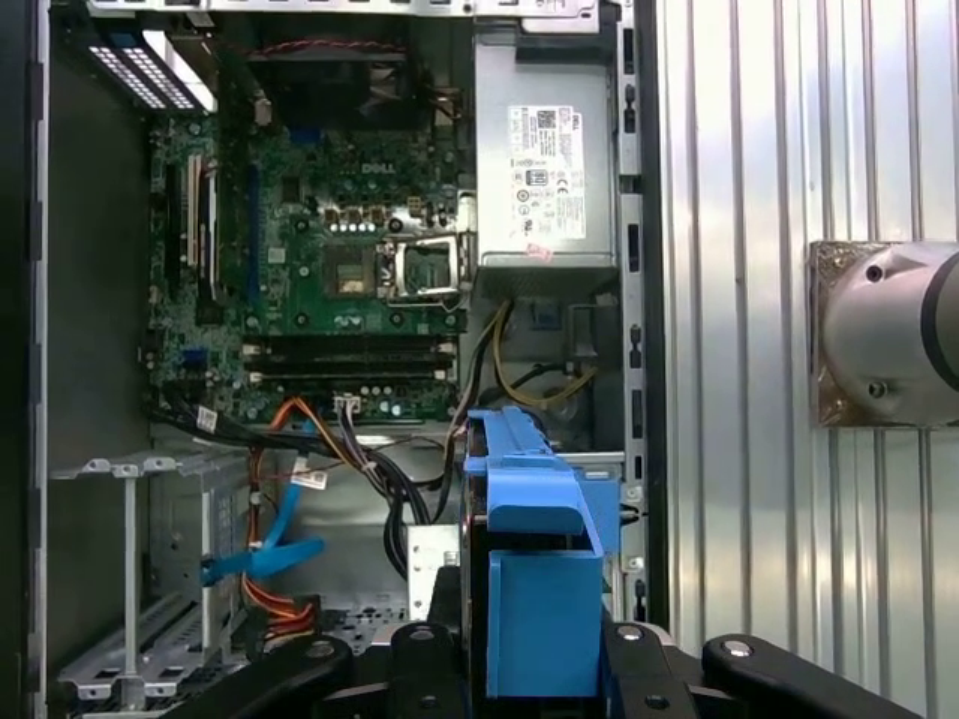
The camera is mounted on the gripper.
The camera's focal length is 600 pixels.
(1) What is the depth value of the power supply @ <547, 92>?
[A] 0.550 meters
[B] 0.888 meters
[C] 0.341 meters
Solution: [C] 0.341 meters
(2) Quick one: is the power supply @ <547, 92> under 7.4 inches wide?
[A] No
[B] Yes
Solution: [B] Yes
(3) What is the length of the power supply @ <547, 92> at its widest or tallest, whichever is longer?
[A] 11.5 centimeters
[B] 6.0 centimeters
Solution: [A] 11.5 centimeters
